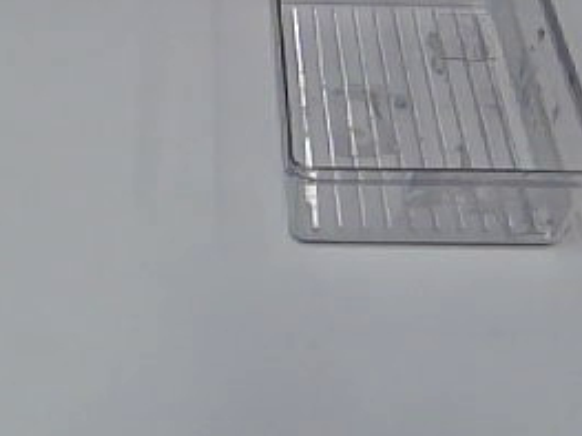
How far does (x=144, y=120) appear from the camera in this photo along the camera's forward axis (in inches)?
20.81

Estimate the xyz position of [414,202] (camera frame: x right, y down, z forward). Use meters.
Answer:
(0.053, -0.007, 0.476)

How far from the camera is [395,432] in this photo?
420mm

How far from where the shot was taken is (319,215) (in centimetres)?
48.4

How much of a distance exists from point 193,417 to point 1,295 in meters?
0.099

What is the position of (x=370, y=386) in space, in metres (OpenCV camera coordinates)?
(0.032, 0.067, 0.434)

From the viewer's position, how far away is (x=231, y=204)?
49.6cm

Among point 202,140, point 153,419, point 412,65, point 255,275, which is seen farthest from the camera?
point 412,65

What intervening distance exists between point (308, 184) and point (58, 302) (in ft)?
0.381

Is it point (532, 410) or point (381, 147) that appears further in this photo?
point (381, 147)

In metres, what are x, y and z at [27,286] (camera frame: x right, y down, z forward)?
(-0.111, 0.029, 0.452)

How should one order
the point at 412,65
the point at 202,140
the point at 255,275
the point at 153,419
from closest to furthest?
the point at 153,419 → the point at 255,275 → the point at 202,140 → the point at 412,65

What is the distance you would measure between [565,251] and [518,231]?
23 millimetres

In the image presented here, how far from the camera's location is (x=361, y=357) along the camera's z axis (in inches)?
17.46

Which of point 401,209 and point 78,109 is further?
point 78,109

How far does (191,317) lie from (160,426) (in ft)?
0.180

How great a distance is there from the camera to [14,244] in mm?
467

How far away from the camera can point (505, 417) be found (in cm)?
43.0

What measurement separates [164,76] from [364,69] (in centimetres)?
10.3

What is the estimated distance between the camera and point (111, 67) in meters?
0.553

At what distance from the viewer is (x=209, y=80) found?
55.3cm

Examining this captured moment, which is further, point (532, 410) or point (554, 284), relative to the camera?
point (554, 284)

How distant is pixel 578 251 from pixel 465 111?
0.098 meters
